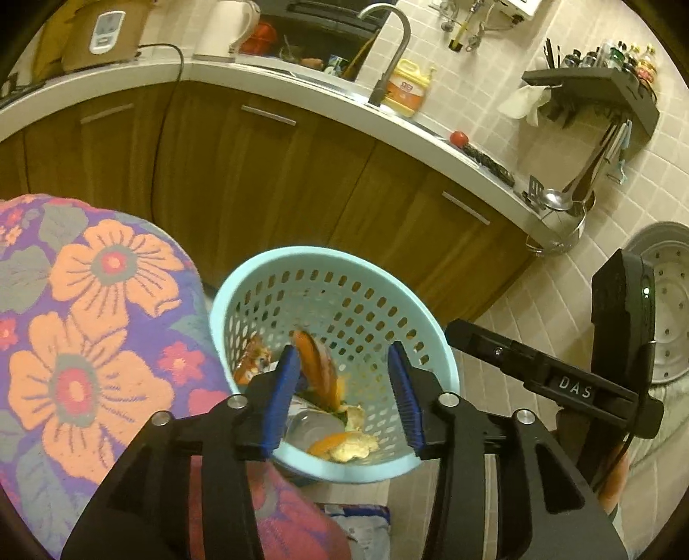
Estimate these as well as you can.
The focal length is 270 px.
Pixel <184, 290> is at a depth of 157 millimeters.
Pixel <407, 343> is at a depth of 347 millimeters.
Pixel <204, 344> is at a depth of 138 millimeters.
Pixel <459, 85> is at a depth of 751 millimeters.
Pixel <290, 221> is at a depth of 659 millimeters.
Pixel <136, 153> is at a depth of 422 millimeters.
